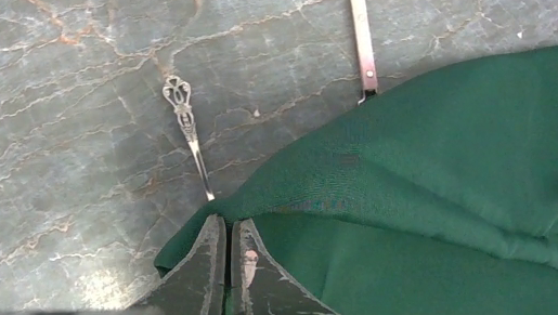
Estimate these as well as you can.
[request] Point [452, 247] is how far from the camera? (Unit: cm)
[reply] Somewhere near 39.6cm.
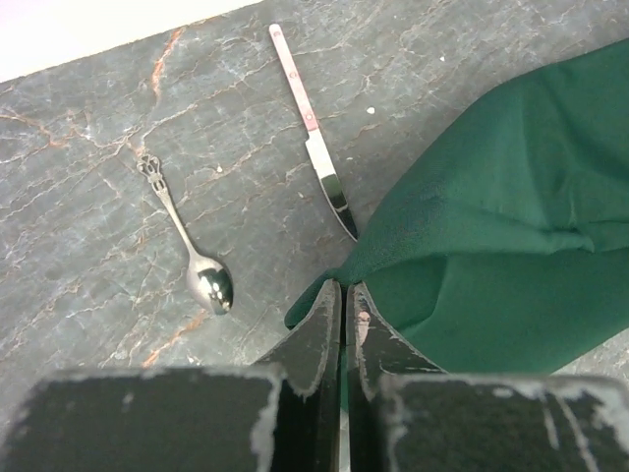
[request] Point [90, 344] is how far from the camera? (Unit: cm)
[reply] Somewhere near 37.8cm.
